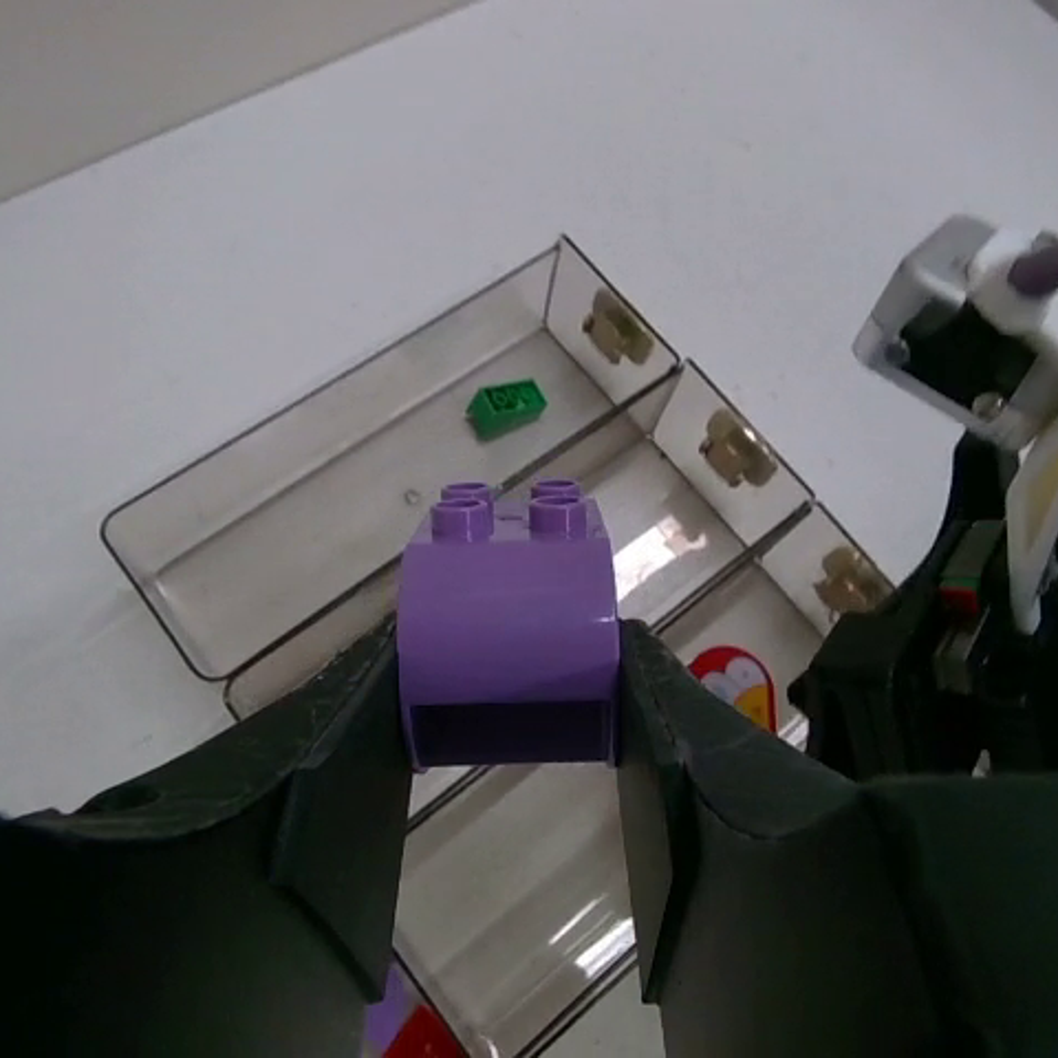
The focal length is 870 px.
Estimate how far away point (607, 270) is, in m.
0.456
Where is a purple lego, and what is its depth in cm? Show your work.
Position in the image: (508, 605)
Opposite edges: (397, 625), (615, 620)
Apparent size = √((615 − 397)² + (625 − 620)²) = 218 px
Physical size ≈ 3.2 cm
Distance from the camera = focal length × physical size / apparent size = 870 × 3.2 / 218 = 12.8 cm
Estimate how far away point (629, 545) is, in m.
0.402
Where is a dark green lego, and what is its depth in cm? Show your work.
Position in the image: (508, 406)
Opposite edges: (471, 420), (540, 391)
Apparent size = √((540 − 471)² + (420 − 391)²) = 75 px
Physical size ≈ 3.6 cm
Distance from the camera = focal length × physical size / apparent size = 870 × 3.6 / 75 = 41.8 cm
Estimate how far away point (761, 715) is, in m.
0.347
